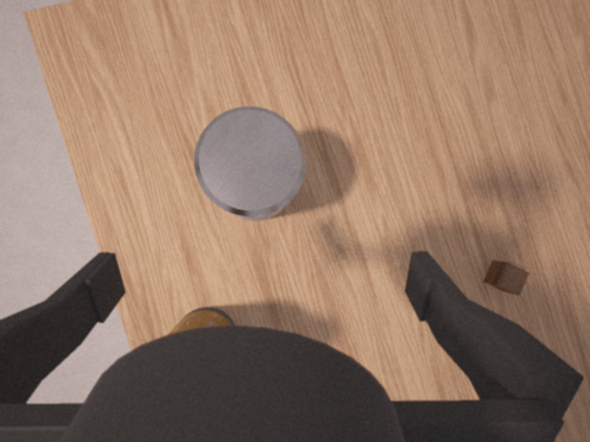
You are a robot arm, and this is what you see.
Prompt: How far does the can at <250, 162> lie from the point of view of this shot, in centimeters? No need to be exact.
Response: approx. 21 cm

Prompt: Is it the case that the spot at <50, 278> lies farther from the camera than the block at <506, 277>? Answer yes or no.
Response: yes

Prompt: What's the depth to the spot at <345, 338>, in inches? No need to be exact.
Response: approx. 13 in

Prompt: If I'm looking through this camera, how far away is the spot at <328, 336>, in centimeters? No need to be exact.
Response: approx. 33 cm

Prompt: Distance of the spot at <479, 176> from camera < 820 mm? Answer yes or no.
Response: yes

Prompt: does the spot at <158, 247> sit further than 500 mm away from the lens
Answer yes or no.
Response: no

